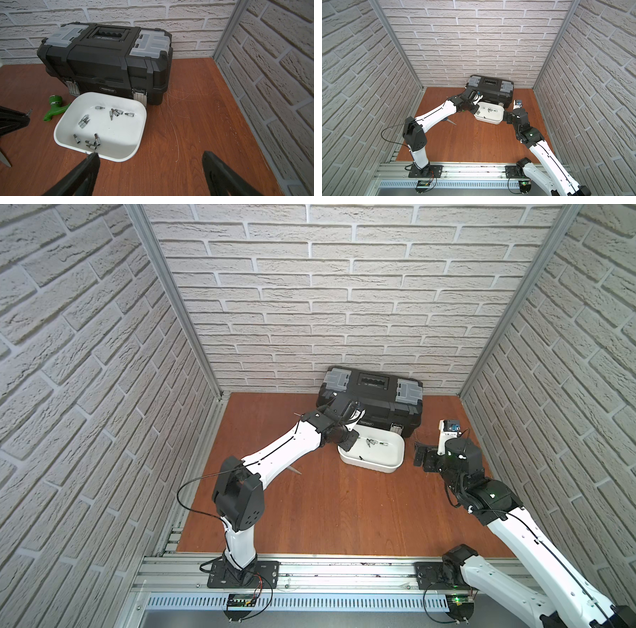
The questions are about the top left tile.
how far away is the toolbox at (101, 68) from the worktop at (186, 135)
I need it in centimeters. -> 32.0 centimeters.
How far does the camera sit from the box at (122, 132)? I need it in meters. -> 0.356 meters.
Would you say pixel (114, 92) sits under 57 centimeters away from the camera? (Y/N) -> Y.
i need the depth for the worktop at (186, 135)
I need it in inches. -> 13.8 inches.
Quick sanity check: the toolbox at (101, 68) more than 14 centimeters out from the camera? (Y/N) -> Y.
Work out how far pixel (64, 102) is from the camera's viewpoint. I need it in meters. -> 0.424 meters.
